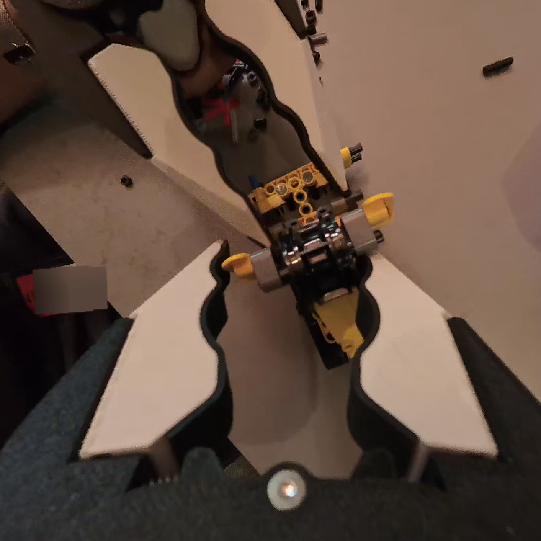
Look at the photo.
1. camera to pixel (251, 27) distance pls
~14 cm
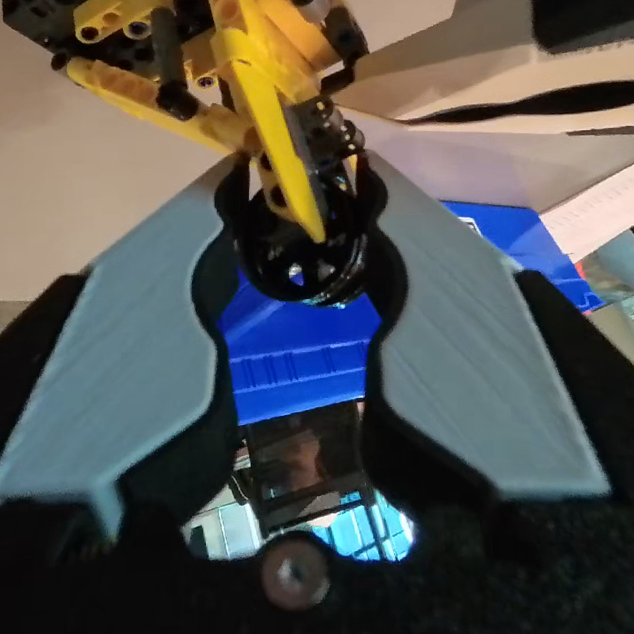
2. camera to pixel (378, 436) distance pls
~8 cm
